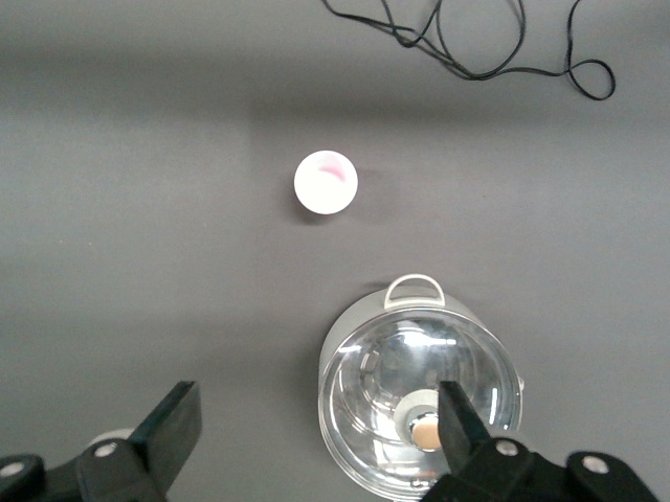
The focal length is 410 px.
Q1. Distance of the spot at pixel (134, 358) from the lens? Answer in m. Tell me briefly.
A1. The camera is 0.602 m from the spot at pixel (134, 358).

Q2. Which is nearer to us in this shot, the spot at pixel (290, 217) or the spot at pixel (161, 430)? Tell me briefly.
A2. Going with the spot at pixel (161, 430).

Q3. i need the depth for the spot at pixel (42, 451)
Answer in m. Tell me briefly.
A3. Maybe 0.616 m.

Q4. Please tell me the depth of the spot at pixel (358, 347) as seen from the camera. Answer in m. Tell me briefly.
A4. Maybe 0.533 m.

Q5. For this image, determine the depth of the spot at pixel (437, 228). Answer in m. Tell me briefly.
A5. 0.585 m from the camera.

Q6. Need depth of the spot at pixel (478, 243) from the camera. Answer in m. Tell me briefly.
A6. I'd estimate 0.587 m.

